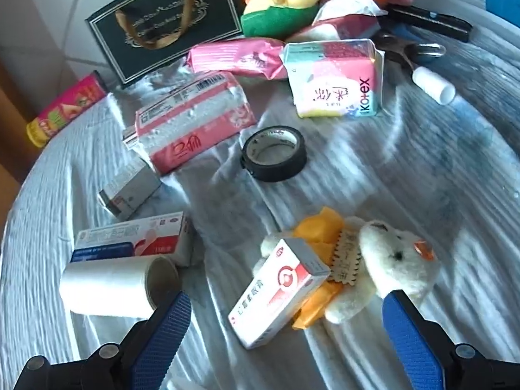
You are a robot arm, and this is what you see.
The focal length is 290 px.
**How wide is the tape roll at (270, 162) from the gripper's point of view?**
55 millimeters

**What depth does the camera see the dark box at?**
365 millimeters

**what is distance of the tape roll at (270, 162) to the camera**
228 millimeters

